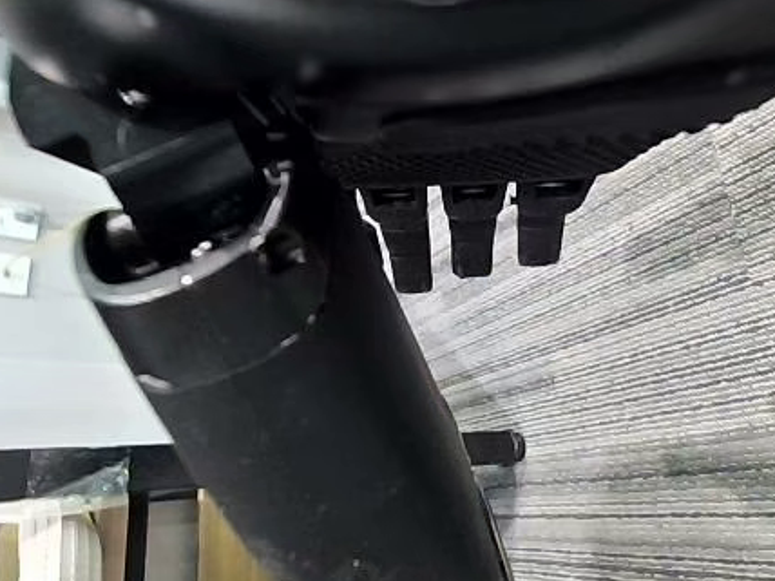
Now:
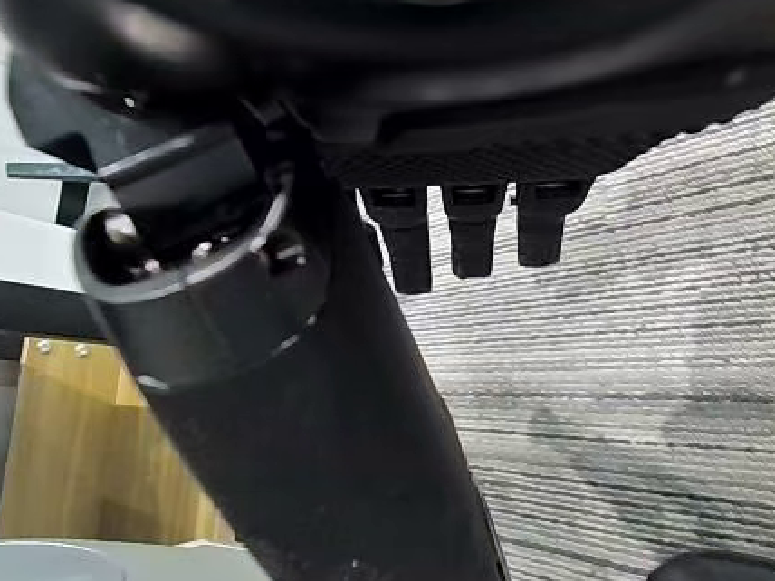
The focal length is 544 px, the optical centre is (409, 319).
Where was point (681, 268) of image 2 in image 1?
out of view
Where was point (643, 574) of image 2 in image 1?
out of view
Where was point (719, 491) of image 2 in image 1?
out of view
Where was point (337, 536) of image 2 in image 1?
on the gripper
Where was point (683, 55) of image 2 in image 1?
on the gripper
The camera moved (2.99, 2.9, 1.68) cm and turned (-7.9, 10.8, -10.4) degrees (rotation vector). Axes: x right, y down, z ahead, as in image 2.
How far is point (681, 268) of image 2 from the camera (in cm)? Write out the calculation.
In image 1: out of view, so can't triangulate
Depth ≈ 44.4 cm
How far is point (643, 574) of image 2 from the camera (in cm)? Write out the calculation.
In image 1: out of view, so can't triangulate
Depth ≈ 44.3 cm
